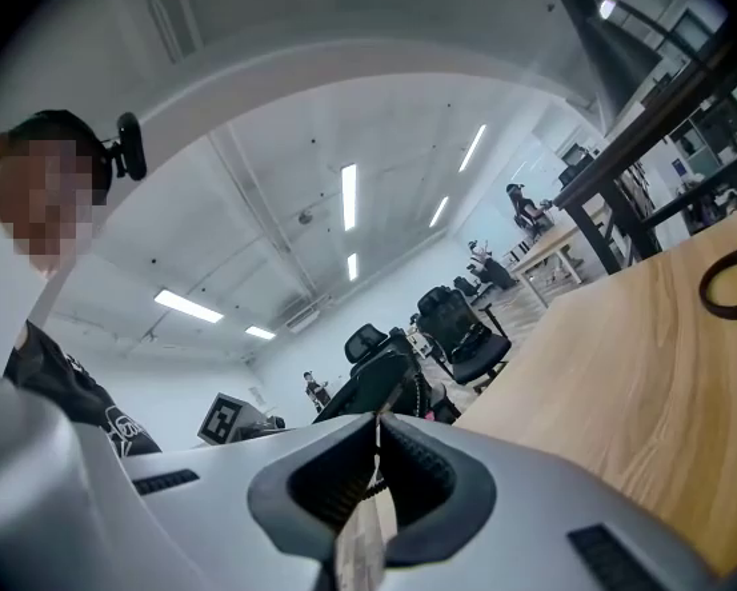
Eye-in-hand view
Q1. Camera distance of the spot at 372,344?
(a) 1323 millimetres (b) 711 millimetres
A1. a

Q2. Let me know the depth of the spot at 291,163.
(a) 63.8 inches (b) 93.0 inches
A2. b

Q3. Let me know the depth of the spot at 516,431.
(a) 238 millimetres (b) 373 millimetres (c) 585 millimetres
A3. a

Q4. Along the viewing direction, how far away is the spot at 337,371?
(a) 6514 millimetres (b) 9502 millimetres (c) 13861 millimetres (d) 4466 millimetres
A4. d

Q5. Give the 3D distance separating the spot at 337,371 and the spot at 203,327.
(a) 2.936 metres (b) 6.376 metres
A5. a

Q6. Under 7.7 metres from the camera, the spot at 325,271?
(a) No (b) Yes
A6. b

